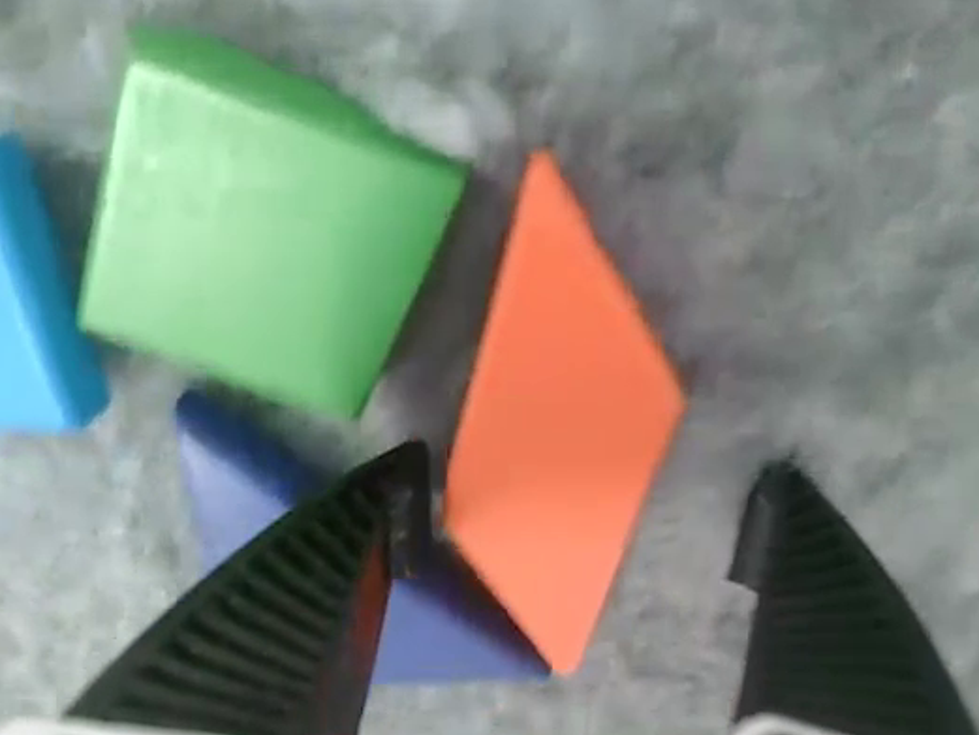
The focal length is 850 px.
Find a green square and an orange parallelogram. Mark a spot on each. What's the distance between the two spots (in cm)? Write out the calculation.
Green square: at (271, 224), depth ≈ 8.9 cm
Orange parallelogram: at (575, 403), depth ≈ 9.7 cm
Gap in the image plane ≈ 3.8 cm
Depth gap = 9.7 - 8.9 = 0.8 cm
Total distance = √(gap in the image plane² + depth gap²) = √(3.8² + 0.8²) = 3.9 cm
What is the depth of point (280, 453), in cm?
11.6
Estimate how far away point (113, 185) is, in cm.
8.7
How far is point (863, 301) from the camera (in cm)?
10.3
